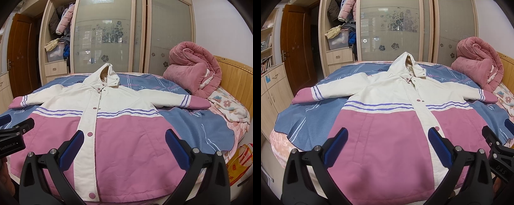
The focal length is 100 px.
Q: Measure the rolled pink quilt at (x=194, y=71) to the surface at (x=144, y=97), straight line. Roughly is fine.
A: approx. 58 centimeters
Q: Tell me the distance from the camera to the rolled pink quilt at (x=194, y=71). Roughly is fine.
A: approx. 64 centimeters
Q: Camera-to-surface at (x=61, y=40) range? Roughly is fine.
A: approx. 94 centimeters
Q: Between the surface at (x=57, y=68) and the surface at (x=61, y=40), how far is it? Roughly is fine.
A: approx. 44 centimeters
